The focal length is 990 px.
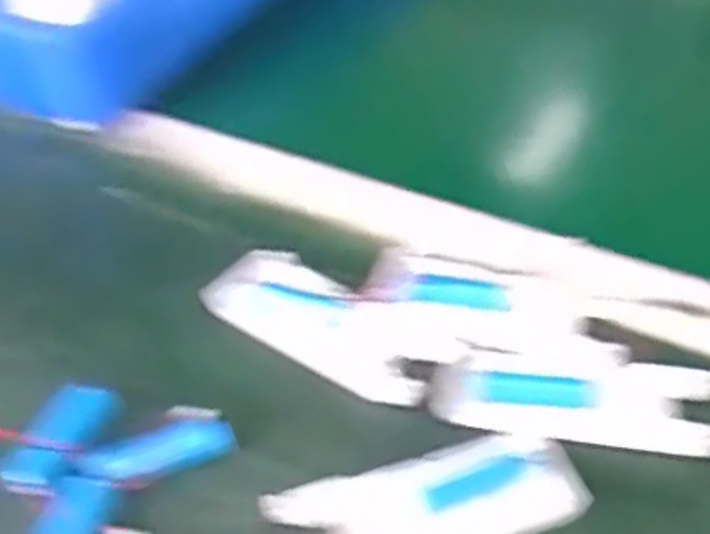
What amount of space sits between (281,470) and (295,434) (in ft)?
0.063

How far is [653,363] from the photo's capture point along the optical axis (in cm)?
41.6

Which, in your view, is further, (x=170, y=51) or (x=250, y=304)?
(x=170, y=51)

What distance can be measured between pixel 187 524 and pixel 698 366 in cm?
22.0

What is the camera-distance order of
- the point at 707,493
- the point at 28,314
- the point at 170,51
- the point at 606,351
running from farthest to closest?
1. the point at 170,51
2. the point at 28,314
3. the point at 606,351
4. the point at 707,493

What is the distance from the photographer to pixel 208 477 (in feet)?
1.284

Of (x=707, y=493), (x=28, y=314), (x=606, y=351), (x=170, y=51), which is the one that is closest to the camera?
(x=707, y=493)

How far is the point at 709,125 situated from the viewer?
1270 mm

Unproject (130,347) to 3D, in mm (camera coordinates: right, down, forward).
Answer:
(-102, 37, 454)

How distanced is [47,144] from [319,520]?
0.290 metres

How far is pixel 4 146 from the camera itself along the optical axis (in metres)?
0.558

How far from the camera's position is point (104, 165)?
54.4 centimetres

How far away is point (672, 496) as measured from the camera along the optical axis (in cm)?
37.3

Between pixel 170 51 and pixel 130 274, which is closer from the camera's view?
pixel 130 274

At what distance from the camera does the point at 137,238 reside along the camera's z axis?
50.4 cm

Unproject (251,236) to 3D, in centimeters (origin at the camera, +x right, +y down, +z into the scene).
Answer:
(-5.1, -1.5, 49.2)

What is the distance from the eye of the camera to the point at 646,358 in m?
0.418

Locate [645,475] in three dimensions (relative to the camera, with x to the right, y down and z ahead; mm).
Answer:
(114, 82, 382)

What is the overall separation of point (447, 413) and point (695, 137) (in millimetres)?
977

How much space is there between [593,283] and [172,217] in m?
0.213

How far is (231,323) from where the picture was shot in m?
0.454

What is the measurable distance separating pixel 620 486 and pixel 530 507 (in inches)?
1.51

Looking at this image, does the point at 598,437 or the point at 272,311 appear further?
the point at 272,311
